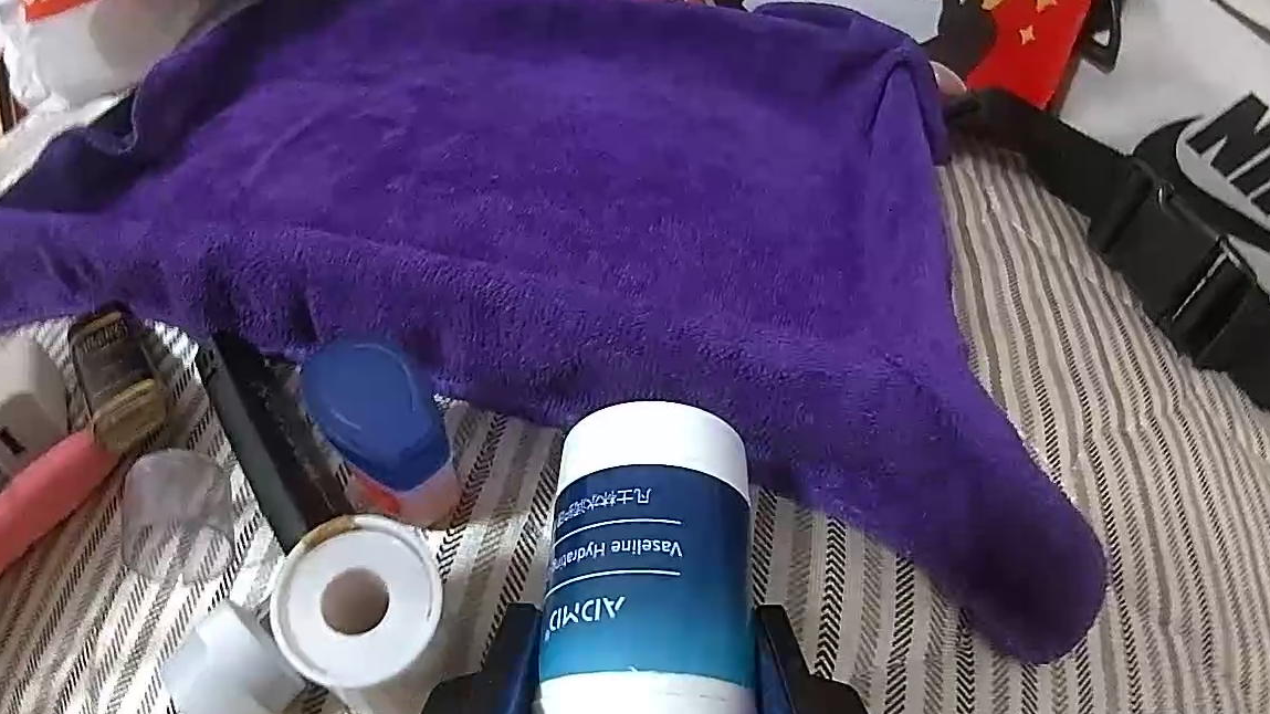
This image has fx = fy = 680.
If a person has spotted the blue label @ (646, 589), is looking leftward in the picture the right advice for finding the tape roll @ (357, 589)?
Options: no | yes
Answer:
yes
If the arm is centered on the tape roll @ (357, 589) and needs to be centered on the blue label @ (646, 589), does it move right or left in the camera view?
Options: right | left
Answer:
right
